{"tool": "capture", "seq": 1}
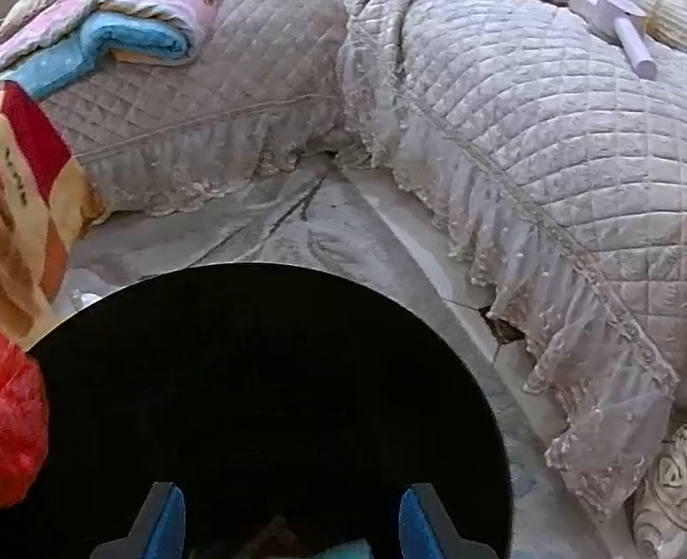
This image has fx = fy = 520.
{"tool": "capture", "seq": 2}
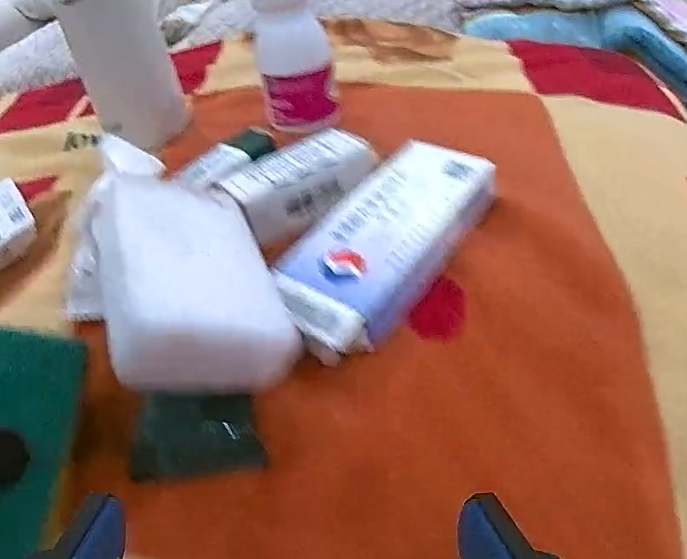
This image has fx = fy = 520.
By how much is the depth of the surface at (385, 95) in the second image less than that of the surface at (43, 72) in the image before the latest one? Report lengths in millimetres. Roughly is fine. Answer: 436 mm
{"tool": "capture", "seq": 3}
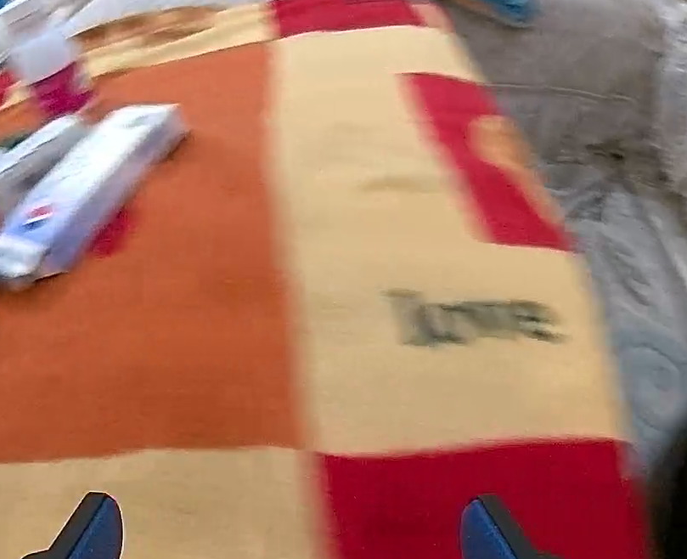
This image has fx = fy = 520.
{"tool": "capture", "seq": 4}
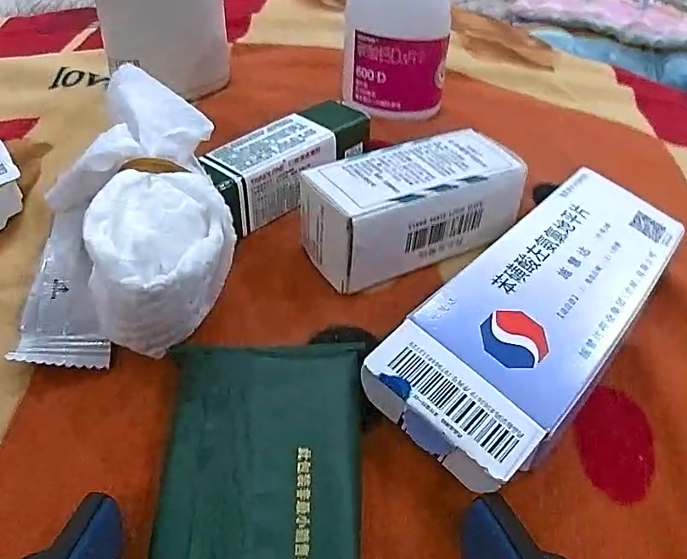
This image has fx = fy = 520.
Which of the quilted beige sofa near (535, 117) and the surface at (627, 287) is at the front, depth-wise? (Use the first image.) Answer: the surface at (627, 287)
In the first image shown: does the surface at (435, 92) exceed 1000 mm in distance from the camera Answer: no
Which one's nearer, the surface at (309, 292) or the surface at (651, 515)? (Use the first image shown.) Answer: the surface at (309, 292)
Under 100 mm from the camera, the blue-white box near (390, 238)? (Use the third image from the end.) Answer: no
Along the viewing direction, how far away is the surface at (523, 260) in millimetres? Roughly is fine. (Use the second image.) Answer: 221 mm
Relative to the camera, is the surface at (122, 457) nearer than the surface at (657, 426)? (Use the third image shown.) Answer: yes
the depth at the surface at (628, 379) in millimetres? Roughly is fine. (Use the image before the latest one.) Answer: 703 mm
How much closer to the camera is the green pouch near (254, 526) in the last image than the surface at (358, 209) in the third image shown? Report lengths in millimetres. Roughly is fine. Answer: 126 mm
